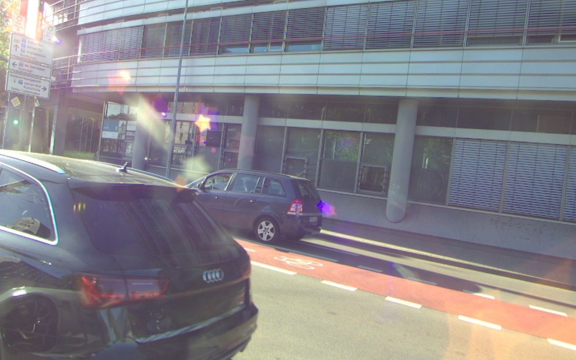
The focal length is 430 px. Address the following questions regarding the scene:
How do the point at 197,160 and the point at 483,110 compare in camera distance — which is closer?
the point at 483,110

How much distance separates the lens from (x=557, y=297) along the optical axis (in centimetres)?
896

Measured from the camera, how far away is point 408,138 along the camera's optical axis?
1427 centimetres

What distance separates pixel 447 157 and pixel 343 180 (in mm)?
3537

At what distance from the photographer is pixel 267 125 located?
1710 centimetres

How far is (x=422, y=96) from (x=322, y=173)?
453 centimetres

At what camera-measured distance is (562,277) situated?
35.1 feet

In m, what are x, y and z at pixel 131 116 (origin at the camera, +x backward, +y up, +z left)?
(-22.31, 3.29, 8.51)

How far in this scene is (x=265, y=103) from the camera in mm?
17389

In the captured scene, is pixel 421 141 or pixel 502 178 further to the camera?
pixel 421 141

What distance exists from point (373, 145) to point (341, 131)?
4.12 ft

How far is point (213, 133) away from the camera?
22.9 m

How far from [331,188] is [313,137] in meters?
2.06

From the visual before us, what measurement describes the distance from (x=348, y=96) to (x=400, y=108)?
1813 millimetres

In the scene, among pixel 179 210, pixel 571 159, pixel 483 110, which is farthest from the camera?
pixel 483 110

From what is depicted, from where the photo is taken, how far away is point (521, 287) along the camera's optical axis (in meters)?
9.43

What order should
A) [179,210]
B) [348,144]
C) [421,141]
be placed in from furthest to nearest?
1. [348,144]
2. [421,141]
3. [179,210]

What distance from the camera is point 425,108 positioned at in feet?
49.0

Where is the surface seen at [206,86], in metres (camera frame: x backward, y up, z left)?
(-17.26, 3.69, 3.39)

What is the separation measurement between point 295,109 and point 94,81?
11022mm

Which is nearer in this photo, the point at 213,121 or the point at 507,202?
the point at 507,202

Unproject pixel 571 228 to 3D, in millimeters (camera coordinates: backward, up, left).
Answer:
(-13066, -1329, -8024)

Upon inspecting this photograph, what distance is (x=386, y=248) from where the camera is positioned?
1175 cm
